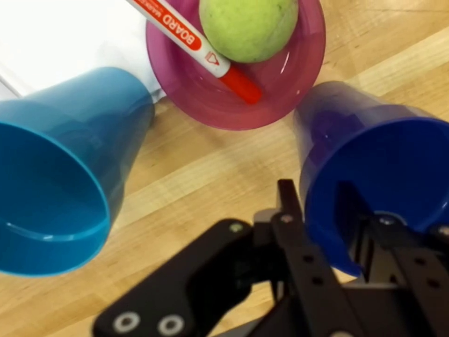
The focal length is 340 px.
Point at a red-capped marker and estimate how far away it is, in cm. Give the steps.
Pixel: (182, 32)
Endpoints: (189, 54), (204, 36)
Size in pixels = sqrt((204 - 189)^2 + (54 - 36)^2) = 23 px
Actual size: about 1.6 cm
Distance from the camera = focal length * actual size / size in pixels = 340 * 1.6 / 23 = 23.7 cm
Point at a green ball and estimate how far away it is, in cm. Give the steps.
Pixel: (248, 28)
Endpoints: (204, 31), (293, 31)
Size in pixels = 293 - 204 = 89 px
Actual size: about 5.6 cm
Distance from the camera = focal length * actual size / size in pixels = 340 * 5.6 / 89 = 21.4 cm
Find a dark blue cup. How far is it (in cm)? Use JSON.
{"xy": [401, 173], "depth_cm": 20.1}
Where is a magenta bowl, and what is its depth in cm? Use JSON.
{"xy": [233, 114], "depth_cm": 25.9}
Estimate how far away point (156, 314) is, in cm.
8.3
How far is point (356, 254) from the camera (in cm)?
15.0
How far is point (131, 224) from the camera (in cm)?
34.0
